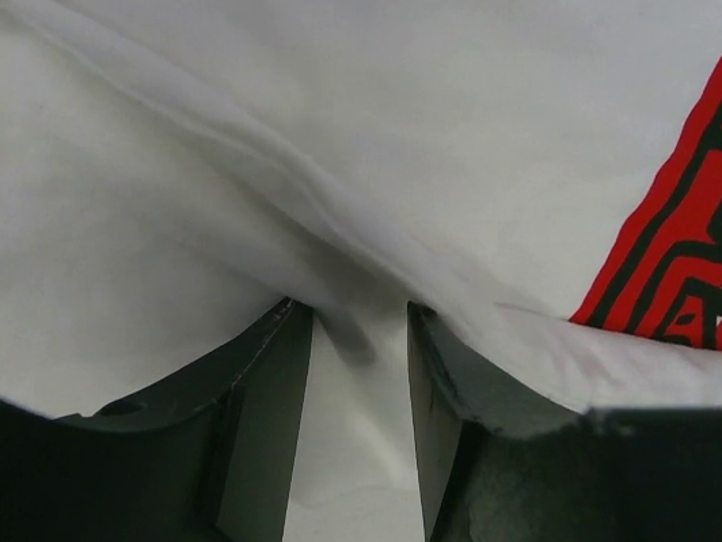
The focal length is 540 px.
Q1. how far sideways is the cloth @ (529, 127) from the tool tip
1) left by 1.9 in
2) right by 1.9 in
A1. 2)

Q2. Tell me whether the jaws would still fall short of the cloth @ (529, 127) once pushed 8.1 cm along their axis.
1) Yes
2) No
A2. 2)

